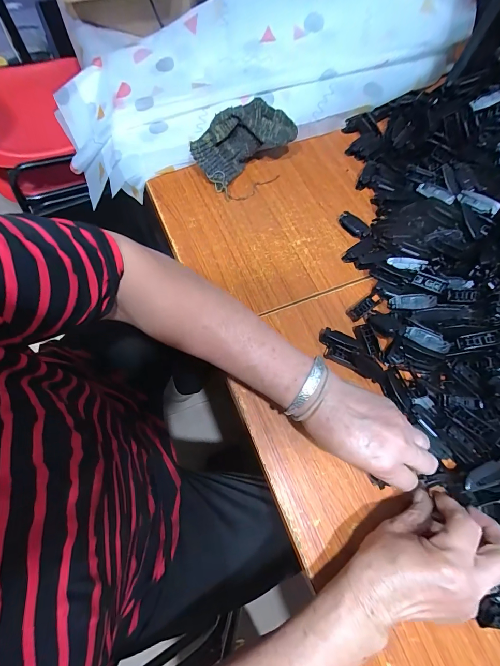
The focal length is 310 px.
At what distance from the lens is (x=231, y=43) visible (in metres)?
0.516

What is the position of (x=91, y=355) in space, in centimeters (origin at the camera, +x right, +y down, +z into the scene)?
(-23.6, 3.5, 43.0)

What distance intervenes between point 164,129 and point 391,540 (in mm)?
628

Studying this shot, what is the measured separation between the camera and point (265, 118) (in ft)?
1.486

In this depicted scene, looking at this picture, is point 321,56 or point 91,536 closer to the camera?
point 91,536

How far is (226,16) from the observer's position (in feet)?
1.716

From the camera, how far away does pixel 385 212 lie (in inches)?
18.68

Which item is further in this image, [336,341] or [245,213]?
[245,213]

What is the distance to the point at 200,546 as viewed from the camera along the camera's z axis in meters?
0.375

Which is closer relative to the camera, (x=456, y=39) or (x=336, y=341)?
(x=336, y=341)

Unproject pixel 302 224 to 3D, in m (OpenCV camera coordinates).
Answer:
(0.073, -0.155, 0.468)

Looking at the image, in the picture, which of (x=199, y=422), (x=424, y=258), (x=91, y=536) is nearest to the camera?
(x=91, y=536)

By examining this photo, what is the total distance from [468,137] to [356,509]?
1.675 feet

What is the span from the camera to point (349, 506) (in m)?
0.328

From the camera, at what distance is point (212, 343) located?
0.281 m

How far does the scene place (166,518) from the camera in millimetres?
369

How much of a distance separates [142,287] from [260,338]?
0.115 metres

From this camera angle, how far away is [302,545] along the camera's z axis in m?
0.309

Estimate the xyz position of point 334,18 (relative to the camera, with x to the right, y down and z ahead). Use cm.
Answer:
(12.7, -48.5, 52.6)

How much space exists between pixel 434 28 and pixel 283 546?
2.614 ft

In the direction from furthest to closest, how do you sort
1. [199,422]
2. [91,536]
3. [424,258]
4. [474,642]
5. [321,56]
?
[199,422], [321,56], [424,258], [474,642], [91,536]

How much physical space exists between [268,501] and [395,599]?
0.217m

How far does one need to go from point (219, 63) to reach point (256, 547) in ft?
2.410
